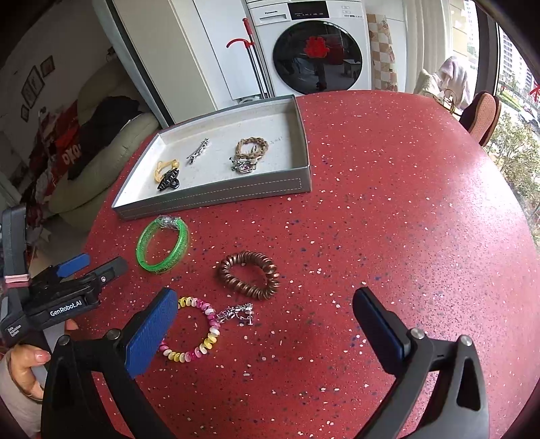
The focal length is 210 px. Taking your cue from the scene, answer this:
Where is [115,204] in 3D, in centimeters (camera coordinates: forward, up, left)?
(26.3, 4.2, 23.3)

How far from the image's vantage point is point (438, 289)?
0.13 m

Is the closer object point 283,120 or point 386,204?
point 386,204

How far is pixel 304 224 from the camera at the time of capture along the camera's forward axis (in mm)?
200

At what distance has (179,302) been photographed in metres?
0.18

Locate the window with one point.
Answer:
(513, 111)

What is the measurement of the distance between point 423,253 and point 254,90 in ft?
4.17

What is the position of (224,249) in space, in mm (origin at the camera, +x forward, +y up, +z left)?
(207, -19, 40)

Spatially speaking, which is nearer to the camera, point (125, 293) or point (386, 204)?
point (386, 204)

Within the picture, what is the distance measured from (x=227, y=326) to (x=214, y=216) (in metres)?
0.12

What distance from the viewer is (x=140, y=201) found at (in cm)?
23.6

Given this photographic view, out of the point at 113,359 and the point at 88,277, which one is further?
the point at 88,277

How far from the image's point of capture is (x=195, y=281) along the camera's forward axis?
0.20 metres

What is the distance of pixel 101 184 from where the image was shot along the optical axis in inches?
31.70

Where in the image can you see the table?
(456, 236)

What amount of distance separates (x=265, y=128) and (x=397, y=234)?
0.836 feet

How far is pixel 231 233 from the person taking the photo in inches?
8.52

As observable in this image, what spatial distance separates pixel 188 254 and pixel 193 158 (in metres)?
0.17

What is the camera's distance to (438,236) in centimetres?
15.3
